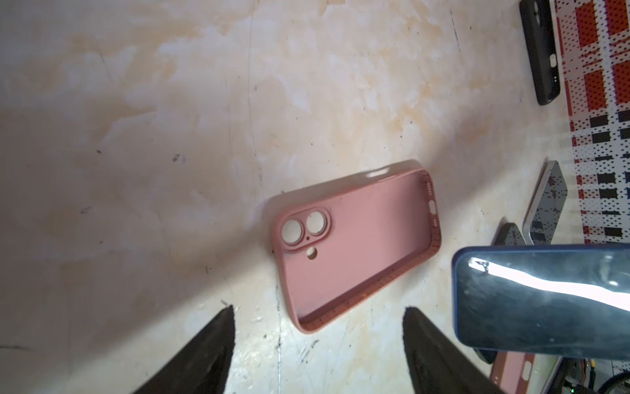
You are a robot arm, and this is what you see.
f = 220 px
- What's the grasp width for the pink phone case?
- Something like 3.1 in.
